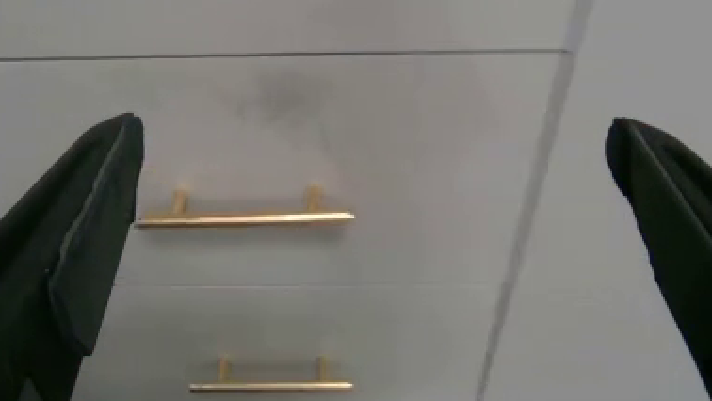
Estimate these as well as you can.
Estimate, in the real 3D scene, the distance from the spot at 228,70 to the drawer fronts at 223,0.
1.9 inches
At what distance from the camera does the drawer fronts at 223,0 appear?
13.5 inches
the depth at the spot at 228,70?
14.9 inches
